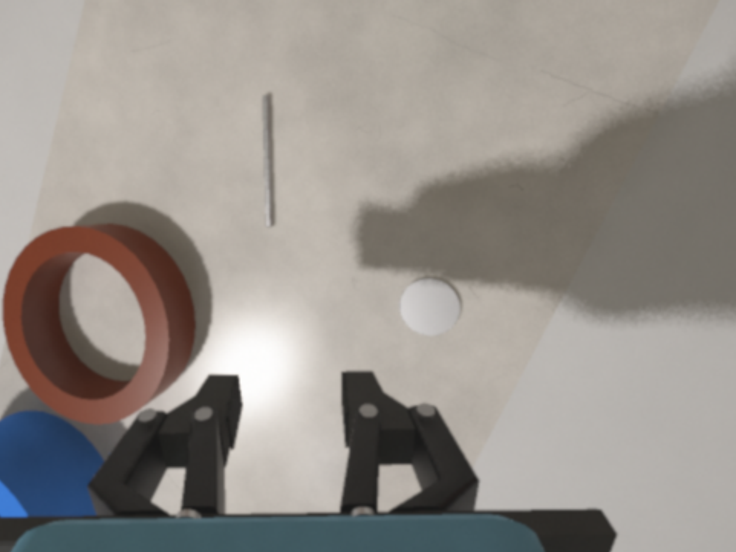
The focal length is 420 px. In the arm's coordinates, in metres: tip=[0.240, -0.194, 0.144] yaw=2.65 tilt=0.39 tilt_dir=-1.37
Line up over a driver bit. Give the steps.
Driver bit: at (267, 159)
Spot straight below the gripper: (336, 326)
Error right in the picture: about -0.031 m
Error up in the picture: about 0.079 m
Picture right, in the arm's axes = (cos(yaw), sin(yaw)) = (cos(2.65), sin(2.65)) = (-0.882, 0.472)
Picture up, in the arm's axes = (-sin(yaw), cos(yaw)) = (-0.472, -0.882)
Move = error right * picture right + error up * picture up = -0.031 * (-0.882, 0.472) + 0.079 * (-0.472, -0.882) = (-0.010, -0.084) m
New position = tip + move = (0.240, -0.194) + (-0.010, -0.084) = (0.230, -0.278) m
Distance to move = sqrt((-0.010)^2 + (-0.084)^2) = 0.085 m
Already lined up (within 0.02 m)? 0.085 >= 0.02, so no
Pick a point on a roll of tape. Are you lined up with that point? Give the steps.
Roll of tape: at (51, 344)
Spot straight below the gripper: (336, 326)
Error right in the picture: about -0.162 m
Error up in the picture: about -0.016 m
Picture right, in the arm's axes = (cos(yaw), sin(yaw)) = (cos(2.65), sin(2.65)) = (-0.882, 0.472)
Picture up, in the arm's axes = (-sin(yaw), cos(yaw)) = (-0.472, -0.882)
Move = error right * picture right + error up * picture up = -0.162 * (-0.882, 0.472) + (-0.016) * (-0.472, -0.882) = (0.150, -0.062) m
New position = tip + move = (0.240, -0.194) + (0.150, -0.062) = (0.390, -0.256) m
Distance to move = sqrt(0.150^2 + (-0.062)^2) = 0.162 m
Lined up (within 0.02 m)? 0.162 >= 0.02, so no
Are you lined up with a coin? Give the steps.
Coin: at (429, 306)
Spot straight below the gripper: (336, 326)
Error right in the picture: about 0.042 m
Error up in the picture: about 0.011 m
Picture right, in the arm's axes = (cos(yaw), sin(yaw)) = (cos(2.65), sin(2.65)) = (-0.882, 0.472)
Picture up, in the arm's axes = (-sin(yaw), cos(yaw)) = (-0.472, -0.882)
Move = error right * picture right + error up * picture up = 0.042 * (-0.882, 0.472) + 0.011 * (-0.472, -0.882) = (-0.042, 0.010) m
New position = tip + move = (0.240, -0.194) + (-0.042, 0.010) = (0.198, -0.184) m
Distance to move = sqrt((-0.042)^2 + 0.010^2) = 0.043 m
Lined up (within 0.02 m)? 0.043 >= 0.02, so no
